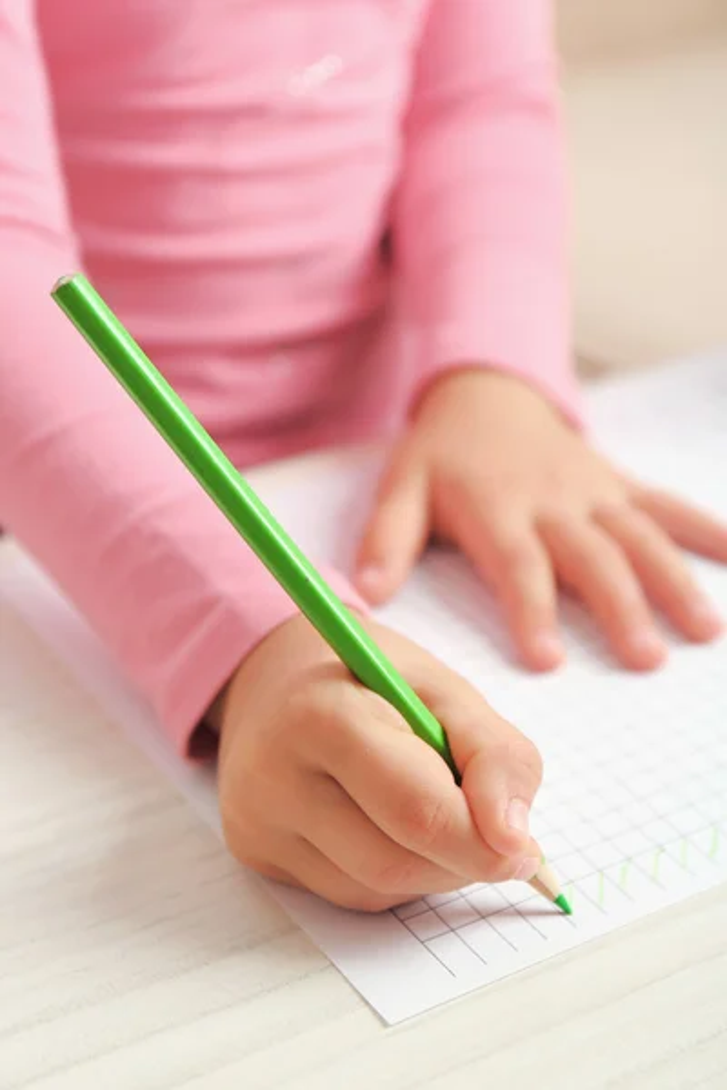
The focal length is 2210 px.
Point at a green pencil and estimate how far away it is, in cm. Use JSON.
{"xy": [253, 520], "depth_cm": 42.7}
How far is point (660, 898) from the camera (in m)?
0.453
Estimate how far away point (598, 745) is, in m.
0.504
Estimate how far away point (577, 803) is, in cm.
48.3
